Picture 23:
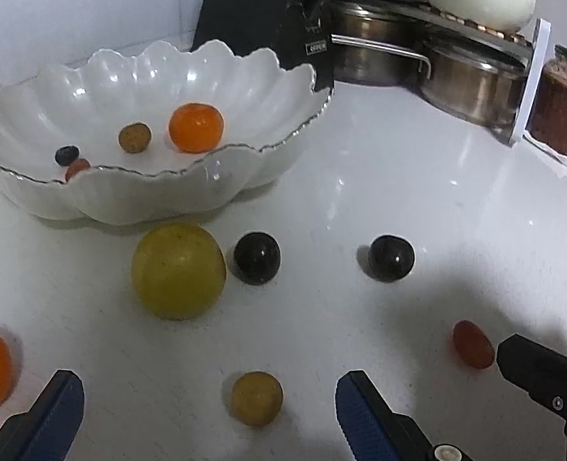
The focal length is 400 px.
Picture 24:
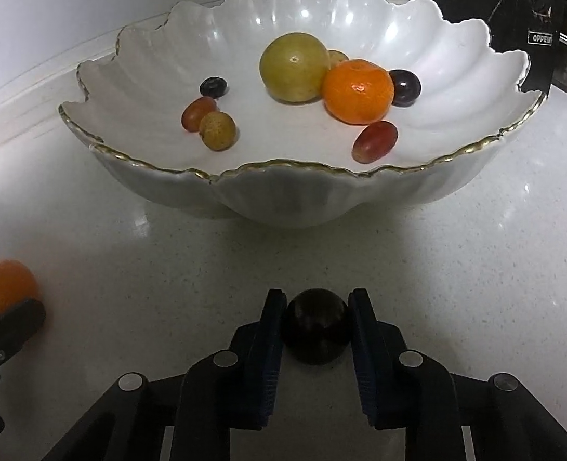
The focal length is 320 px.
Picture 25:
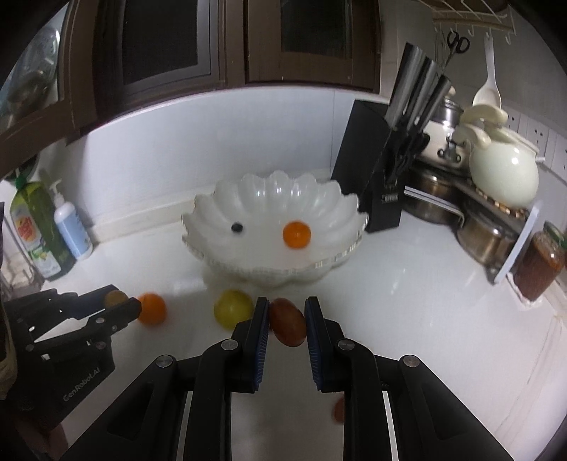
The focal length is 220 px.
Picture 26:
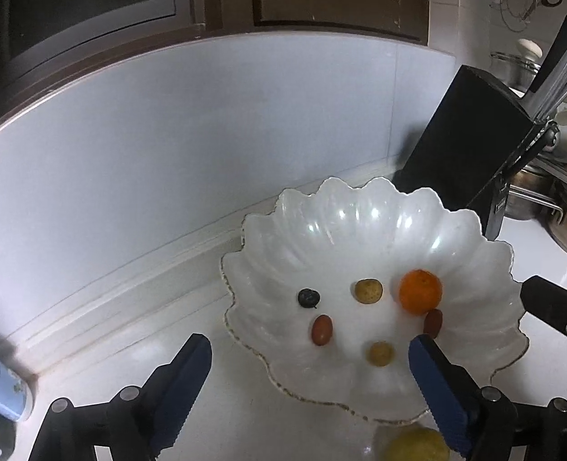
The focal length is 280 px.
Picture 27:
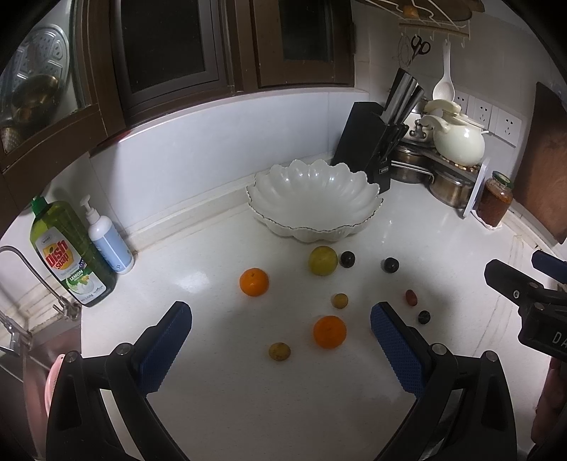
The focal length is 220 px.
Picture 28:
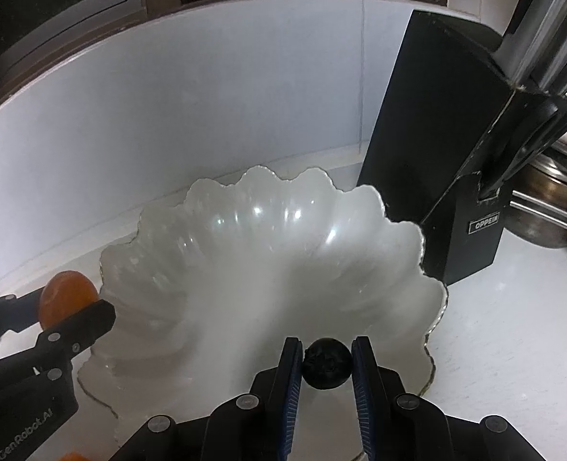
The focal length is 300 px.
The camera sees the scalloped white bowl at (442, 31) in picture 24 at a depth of 19.7 cm.
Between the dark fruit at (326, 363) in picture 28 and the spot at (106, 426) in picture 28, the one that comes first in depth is the dark fruit at (326, 363) in picture 28.
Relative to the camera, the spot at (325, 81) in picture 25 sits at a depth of 41.3 cm.
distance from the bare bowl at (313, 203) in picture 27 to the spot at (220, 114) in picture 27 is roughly 29.4 cm
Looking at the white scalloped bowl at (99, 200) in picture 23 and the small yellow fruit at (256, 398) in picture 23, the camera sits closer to the small yellow fruit.
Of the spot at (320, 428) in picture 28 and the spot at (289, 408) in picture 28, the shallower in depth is the spot at (289, 408) in picture 28.
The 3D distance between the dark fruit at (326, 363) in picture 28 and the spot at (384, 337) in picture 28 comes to 11.3 cm.
